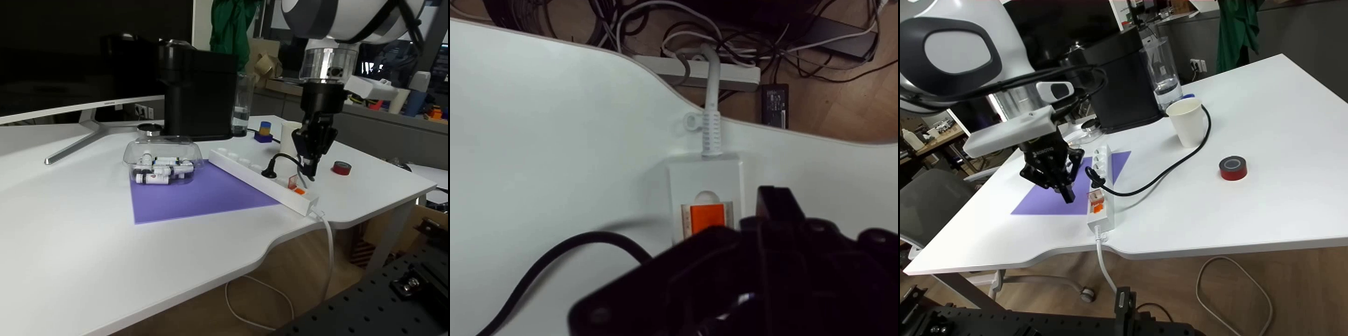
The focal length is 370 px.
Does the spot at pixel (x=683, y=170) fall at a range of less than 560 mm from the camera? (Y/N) Y
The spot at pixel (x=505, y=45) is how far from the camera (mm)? 258
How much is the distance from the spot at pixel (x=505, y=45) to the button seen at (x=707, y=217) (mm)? 177
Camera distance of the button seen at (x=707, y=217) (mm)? 235
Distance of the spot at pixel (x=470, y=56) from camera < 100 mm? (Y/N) N
